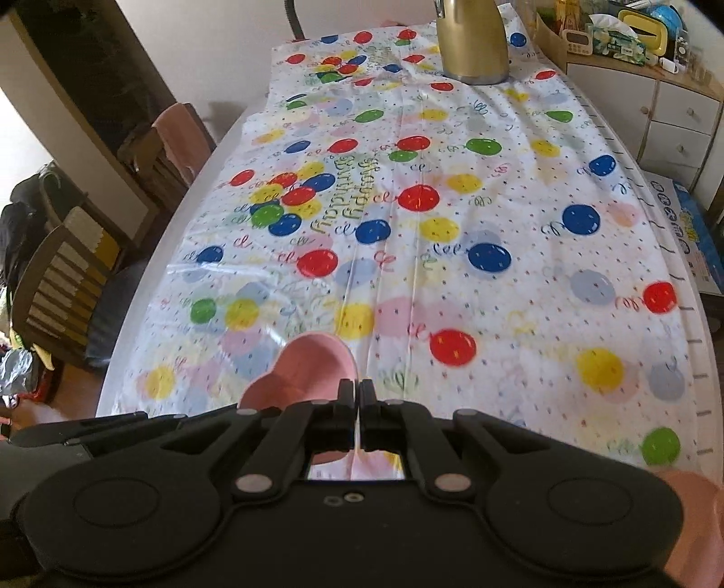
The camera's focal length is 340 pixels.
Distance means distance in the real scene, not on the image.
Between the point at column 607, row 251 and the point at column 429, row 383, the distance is 24.7 cm.
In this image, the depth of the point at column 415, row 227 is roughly 37.5 cm.
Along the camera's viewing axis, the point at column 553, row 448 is 6.2 cm out.
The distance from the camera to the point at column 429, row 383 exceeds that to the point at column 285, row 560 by 24.6 cm.
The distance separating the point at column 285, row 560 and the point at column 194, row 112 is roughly 138.8 cm.
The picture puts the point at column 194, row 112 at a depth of 101.9 cm.
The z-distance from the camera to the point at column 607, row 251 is 29.1 cm.
